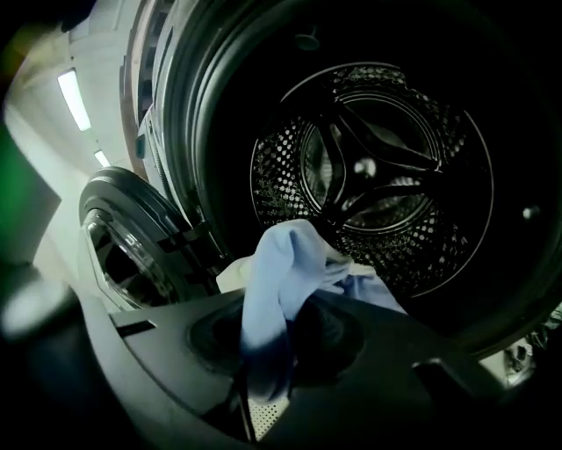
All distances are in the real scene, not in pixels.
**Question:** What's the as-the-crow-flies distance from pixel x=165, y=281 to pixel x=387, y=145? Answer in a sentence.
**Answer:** The distance is about 25.5 in.

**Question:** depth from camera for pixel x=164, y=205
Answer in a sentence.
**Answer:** The camera is 6.8 in from pixel x=164, y=205.

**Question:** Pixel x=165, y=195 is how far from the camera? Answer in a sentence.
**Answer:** Its depth is about 7.0 in.

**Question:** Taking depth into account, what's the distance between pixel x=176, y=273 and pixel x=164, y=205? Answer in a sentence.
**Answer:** It's about 5.0 in.

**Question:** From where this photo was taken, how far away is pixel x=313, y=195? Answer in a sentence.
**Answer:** That's 21.8 in.

